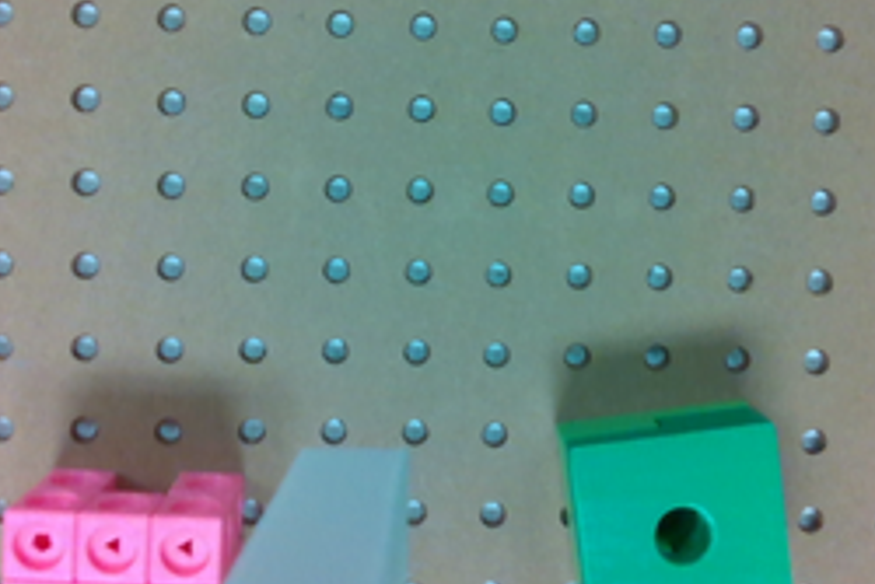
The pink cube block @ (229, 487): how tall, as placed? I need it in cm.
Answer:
2.0 cm
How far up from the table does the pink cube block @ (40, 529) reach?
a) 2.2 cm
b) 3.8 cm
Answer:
b)
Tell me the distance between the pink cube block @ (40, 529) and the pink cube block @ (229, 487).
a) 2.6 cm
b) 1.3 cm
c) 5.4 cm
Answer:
c)
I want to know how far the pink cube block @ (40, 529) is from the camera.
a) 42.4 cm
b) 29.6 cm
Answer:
b)
